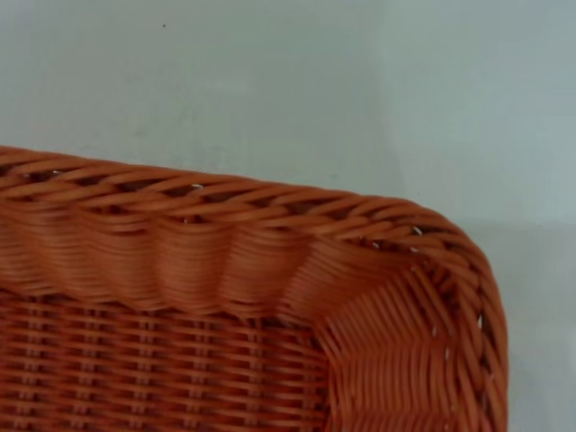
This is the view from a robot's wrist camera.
### am i right that point (98, 366) is further from camera than point (298, 249)
Return a boolean.
True

### Does point (544, 265) lie farther from the camera than the orange basket @ (271, 271)? Return a boolean.
True

### depth from camera for point (101, 400)
(Unit: cm) Round it.
23

### Who's closer to the camera, point (490, 390) or point (482, 32)?
point (490, 390)

### Checking: how far is point (382, 28) from my camera right now? (Unit: cm) Round it.
29

### How long would a straight line from point (490, 390) to the orange basket @ (271, 271) be? (Unit: cm) Round it.
9

### How distant is point (298, 249) from point (544, 265)? (Unit: cm) Round it.
15

